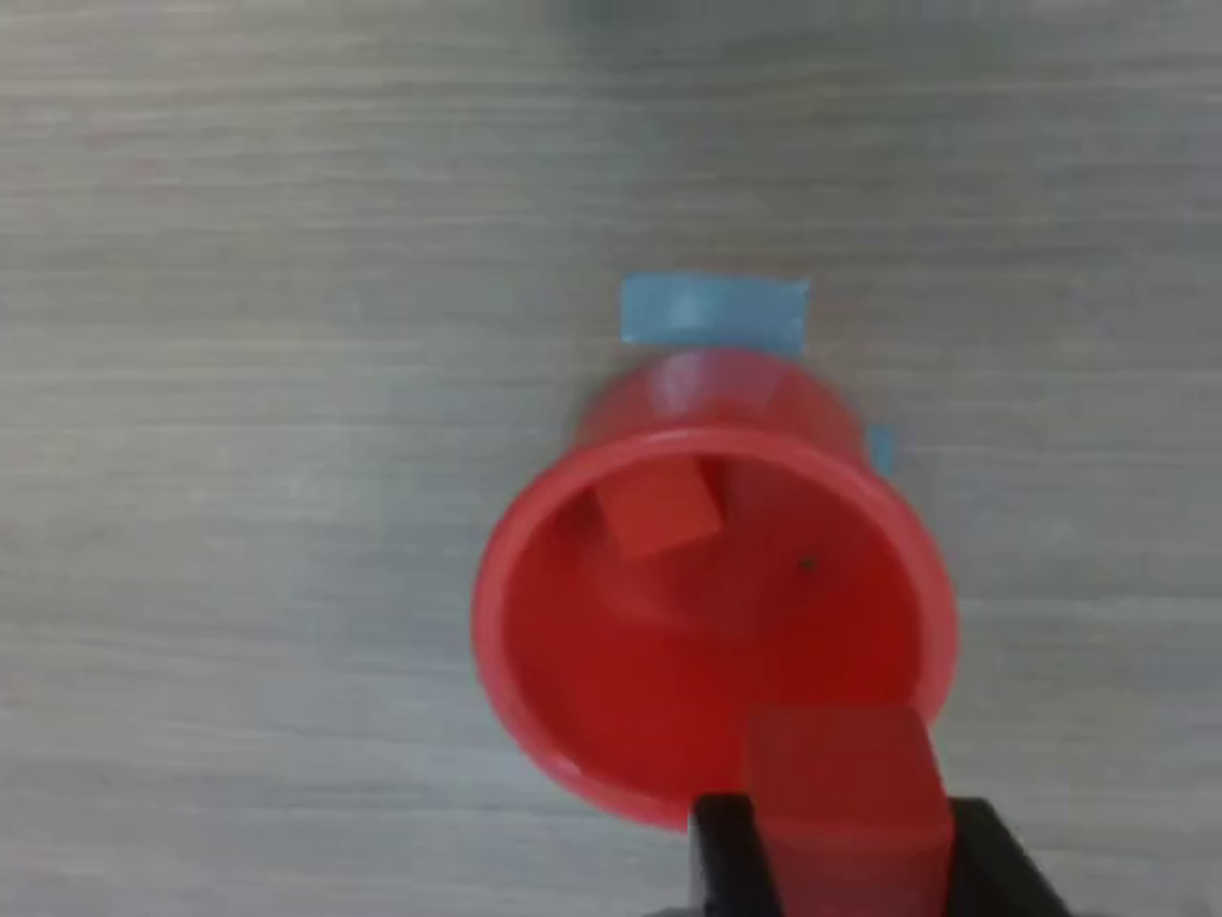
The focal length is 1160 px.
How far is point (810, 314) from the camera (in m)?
0.277
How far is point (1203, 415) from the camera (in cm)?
27.8
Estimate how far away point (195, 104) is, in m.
0.272
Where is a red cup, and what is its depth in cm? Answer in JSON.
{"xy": [711, 564], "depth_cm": 30.2}
